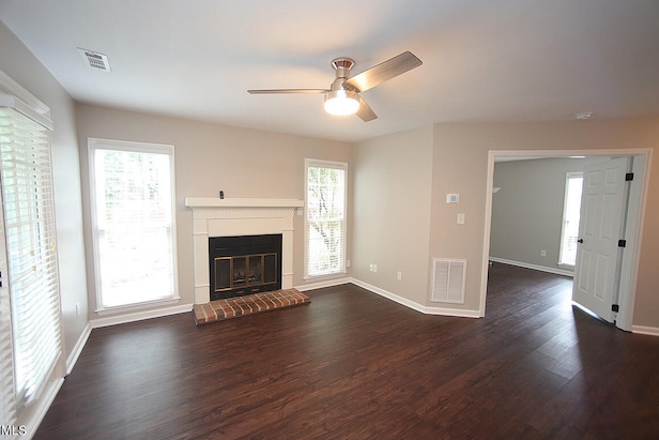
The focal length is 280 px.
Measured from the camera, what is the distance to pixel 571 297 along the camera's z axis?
4249 millimetres

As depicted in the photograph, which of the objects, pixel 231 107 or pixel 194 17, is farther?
pixel 231 107

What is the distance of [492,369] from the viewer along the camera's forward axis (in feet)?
8.11

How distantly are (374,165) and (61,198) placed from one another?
375 cm

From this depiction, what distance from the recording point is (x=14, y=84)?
1.67 metres

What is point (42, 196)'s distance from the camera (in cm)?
201

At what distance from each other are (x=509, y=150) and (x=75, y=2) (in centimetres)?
404

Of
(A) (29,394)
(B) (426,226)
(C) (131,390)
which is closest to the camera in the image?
(A) (29,394)

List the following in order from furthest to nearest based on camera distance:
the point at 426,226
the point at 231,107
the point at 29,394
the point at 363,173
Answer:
the point at 363,173 > the point at 426,226 > the point at 231,107 > the point at 29,394

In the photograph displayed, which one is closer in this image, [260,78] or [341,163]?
[260,78]

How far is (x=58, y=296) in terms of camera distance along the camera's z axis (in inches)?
86.9

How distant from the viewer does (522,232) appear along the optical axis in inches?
252

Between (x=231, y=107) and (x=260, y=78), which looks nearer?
(x=260, y=78)

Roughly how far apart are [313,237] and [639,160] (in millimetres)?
4200

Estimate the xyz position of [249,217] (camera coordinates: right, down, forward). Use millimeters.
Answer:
(-1148, -30, 4013)

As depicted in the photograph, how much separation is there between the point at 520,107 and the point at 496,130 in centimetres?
57

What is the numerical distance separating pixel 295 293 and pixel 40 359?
106 inches

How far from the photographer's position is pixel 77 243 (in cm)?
279

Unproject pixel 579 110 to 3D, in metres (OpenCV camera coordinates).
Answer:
(2.63, -1.15, 2.89)

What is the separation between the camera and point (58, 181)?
2.34 metres

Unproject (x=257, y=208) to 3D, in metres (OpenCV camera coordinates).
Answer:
(-1.05, -0.17, 4.05)

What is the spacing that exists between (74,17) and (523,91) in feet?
10.7

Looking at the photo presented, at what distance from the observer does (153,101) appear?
9.50 ft
